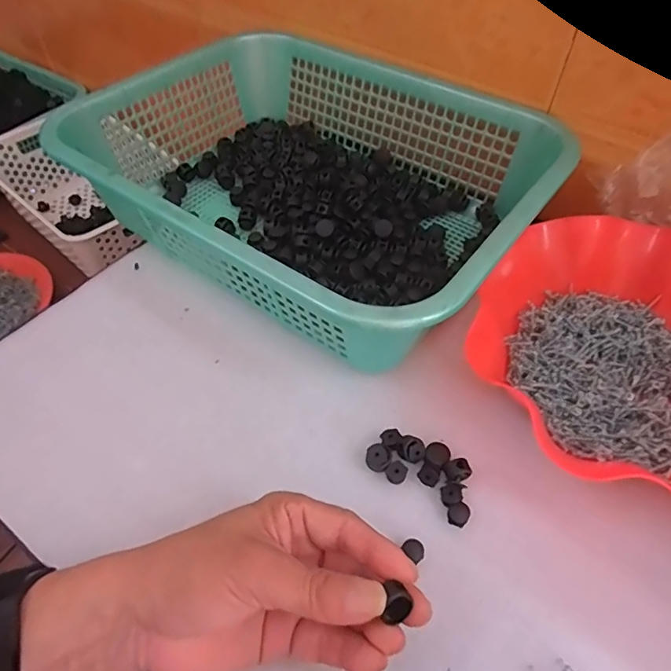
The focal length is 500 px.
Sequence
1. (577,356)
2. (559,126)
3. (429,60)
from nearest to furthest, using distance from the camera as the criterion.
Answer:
(577,356) < (559,126) < (429,60)

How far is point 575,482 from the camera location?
12.69 inches

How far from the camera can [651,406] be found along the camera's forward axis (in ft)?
1.098

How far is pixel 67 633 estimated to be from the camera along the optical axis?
23.5cm

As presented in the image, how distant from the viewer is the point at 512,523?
314mm

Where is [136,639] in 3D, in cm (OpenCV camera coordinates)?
(-9.4, 14.3, 23.7)

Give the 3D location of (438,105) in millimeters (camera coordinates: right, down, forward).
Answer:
(99, -221, 483)

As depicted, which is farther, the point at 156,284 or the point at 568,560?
the point at 156,284

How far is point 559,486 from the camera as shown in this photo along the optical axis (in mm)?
322

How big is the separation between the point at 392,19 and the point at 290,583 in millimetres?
501

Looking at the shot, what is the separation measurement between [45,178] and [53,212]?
7.5 centimetres

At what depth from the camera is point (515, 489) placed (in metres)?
0.324

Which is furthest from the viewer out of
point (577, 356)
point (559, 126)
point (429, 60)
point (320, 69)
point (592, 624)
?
point (320, 69)

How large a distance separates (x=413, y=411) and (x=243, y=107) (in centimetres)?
41.6

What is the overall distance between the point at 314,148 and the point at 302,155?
0.021 m

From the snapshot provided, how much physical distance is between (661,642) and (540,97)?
410 mm

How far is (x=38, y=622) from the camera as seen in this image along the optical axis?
234 millimetres

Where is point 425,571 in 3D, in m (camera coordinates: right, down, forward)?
(0.054, 0.141, 0.299)

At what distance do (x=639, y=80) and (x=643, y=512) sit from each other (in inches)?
12.66

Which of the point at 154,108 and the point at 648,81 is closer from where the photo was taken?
the point at 648,81

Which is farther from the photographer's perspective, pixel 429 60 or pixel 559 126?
pixel 429 60

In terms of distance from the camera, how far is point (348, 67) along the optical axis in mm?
523

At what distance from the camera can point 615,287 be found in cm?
40.5
